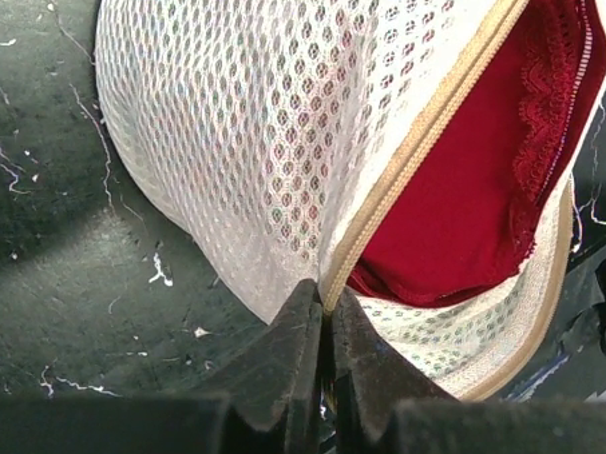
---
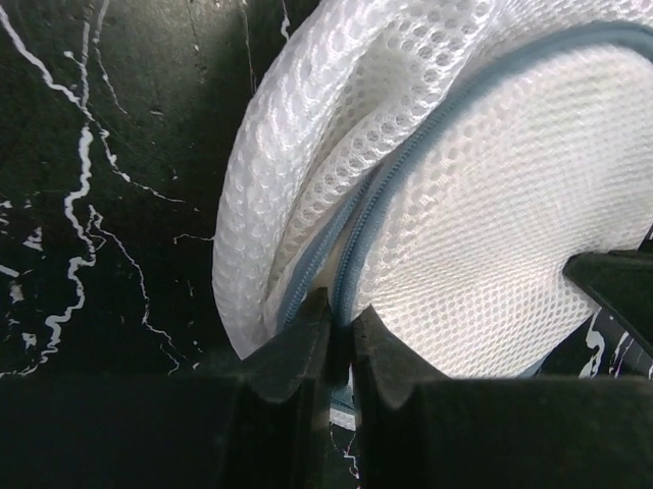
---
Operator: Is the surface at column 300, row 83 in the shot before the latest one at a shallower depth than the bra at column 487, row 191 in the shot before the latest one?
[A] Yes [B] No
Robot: A
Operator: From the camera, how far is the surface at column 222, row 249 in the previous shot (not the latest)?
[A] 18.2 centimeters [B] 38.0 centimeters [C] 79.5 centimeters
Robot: A
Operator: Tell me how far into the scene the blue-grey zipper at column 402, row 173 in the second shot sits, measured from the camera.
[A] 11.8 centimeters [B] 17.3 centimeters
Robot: A
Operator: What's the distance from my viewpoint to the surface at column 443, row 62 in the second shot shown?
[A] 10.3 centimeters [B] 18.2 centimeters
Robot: A
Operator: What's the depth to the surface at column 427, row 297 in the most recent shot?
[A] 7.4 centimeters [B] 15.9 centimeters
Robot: B
